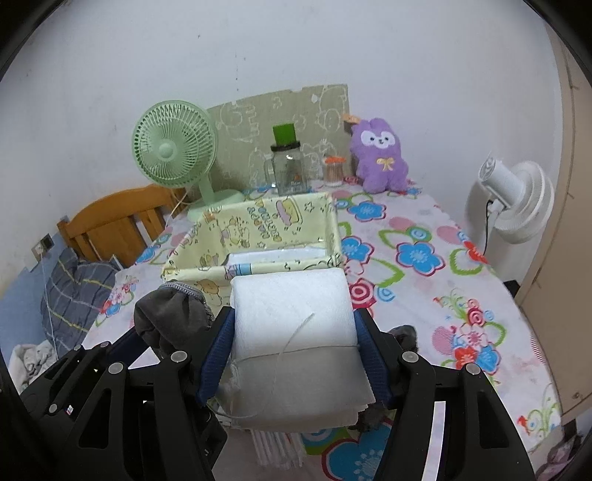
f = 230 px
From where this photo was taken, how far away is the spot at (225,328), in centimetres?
9.5 centimetres
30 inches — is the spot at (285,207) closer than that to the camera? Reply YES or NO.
YES
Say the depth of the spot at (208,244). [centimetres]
32.0 centimetres
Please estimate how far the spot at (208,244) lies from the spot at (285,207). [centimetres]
12.6 centimetres
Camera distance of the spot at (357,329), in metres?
0.101 metres
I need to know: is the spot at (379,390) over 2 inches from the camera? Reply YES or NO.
YES
